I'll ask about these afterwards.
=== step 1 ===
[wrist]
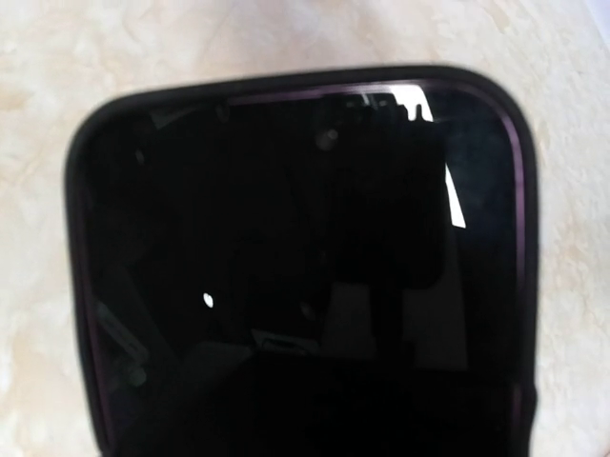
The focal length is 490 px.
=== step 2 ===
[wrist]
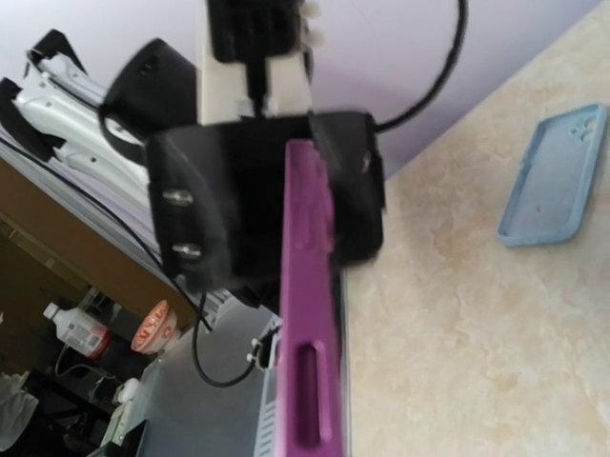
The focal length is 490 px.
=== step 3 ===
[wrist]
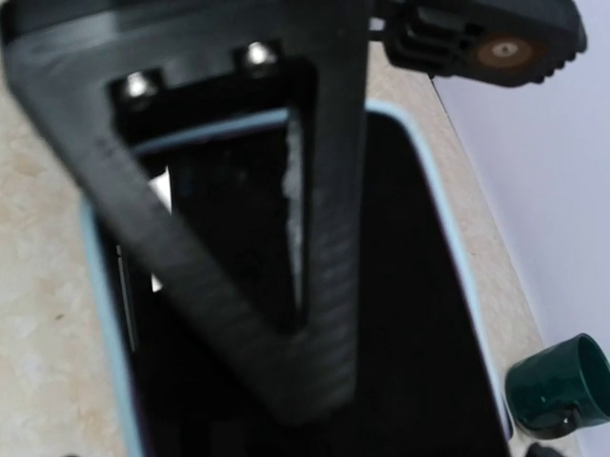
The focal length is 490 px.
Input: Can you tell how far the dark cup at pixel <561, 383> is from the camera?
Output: about 0.393 m
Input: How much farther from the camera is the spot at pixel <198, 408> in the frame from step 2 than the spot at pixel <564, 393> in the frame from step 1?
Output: 0.339 m
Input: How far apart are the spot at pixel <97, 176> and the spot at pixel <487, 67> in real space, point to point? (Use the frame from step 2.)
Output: about 0.508 m
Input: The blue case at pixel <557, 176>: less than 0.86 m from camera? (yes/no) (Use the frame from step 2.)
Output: yes
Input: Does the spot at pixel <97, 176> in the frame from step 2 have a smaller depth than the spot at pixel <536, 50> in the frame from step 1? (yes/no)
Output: no
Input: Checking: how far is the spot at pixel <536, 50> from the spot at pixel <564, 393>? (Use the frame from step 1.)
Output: about 0.287 m
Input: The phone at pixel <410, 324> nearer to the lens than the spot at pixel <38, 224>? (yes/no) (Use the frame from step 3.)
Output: yes
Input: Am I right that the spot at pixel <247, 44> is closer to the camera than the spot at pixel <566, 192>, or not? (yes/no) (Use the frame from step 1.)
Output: yes
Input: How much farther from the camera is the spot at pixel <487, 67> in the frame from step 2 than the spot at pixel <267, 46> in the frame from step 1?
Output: 0.351 m
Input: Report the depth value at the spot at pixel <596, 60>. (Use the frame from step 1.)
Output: about 0.442 m
